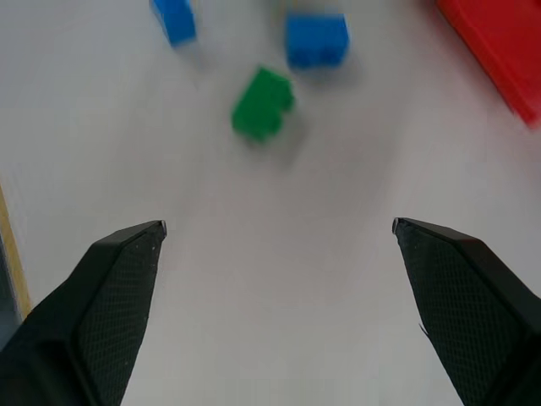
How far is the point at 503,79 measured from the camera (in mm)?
192

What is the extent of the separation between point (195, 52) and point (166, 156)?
0.227ft

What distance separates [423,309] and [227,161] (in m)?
0.14

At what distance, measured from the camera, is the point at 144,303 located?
3.52 inches

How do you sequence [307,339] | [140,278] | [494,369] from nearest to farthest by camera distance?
[494,369] < [140,278] < [307,339]

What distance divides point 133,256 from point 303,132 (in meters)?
0.14

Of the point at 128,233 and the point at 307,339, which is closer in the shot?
the point at 128,233

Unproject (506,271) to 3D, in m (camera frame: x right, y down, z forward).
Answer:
(0.050, 0.014, 0.068)

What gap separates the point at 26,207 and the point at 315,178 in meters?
0.17

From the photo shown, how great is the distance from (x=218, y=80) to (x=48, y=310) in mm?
171

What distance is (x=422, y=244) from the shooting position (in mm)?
88

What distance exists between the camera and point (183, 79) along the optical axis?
0.20m

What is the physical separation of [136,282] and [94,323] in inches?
0.81

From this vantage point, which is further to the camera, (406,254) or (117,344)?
(406,254)

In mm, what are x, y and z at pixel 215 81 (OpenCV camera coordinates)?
(-30, -74, 203)

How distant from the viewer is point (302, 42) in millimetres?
193

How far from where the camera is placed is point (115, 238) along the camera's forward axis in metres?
0.08

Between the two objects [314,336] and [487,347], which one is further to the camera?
[314,336]

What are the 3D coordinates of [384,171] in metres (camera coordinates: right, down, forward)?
(0.067, -0.018, 0.188)

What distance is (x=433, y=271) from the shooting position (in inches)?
3.25

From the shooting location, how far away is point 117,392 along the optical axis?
7.2 centimetres

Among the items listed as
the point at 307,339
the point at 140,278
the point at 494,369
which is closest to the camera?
the point at 494,369

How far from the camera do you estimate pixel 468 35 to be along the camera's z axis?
201mm
